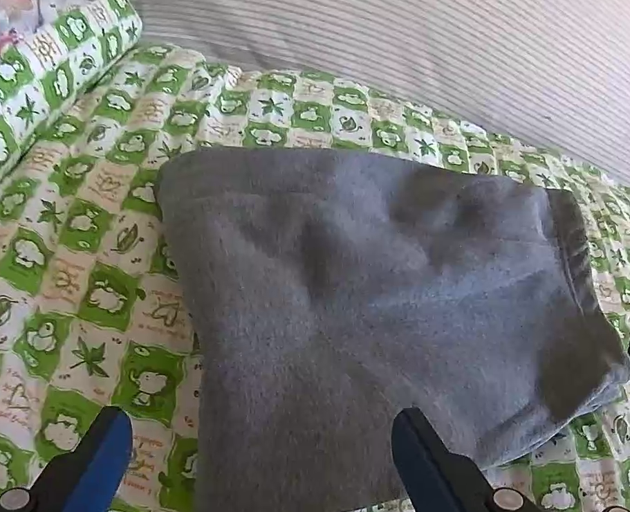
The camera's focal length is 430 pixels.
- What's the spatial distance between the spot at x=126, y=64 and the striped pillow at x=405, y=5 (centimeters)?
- About 32.4 centimeters.
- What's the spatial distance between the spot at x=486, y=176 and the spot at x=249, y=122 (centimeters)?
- About 20.8 centimeters.
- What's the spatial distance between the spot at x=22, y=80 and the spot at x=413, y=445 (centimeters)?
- About 35.9 centimeters.
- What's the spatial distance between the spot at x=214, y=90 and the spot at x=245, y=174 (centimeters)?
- About 16.7 centimeters.
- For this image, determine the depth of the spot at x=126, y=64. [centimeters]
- Looks like 38.8 centimeters.
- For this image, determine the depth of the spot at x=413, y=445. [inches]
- Its depth is about 3.7 inches.
